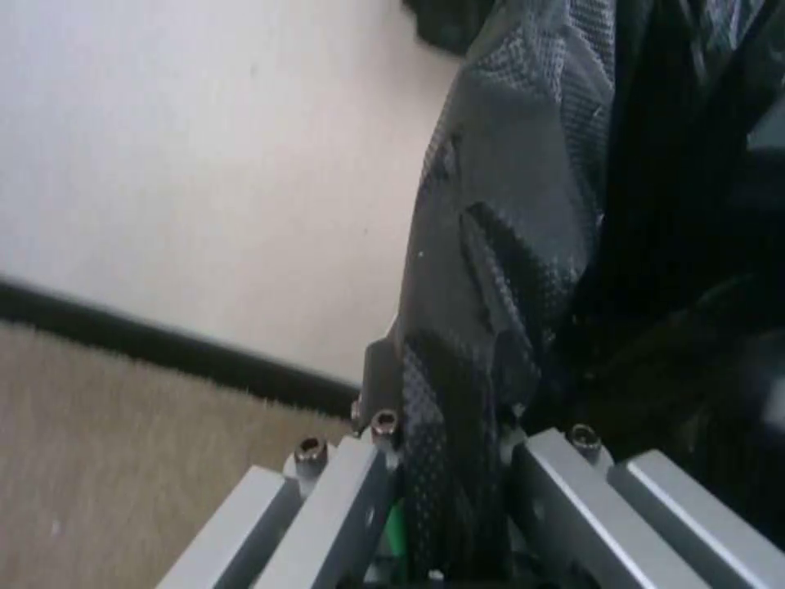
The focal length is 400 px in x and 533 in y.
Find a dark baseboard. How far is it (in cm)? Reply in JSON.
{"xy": [164, 347], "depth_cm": 52.3}
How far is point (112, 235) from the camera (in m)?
0.44
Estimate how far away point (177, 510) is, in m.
0.44
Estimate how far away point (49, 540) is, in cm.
39.0
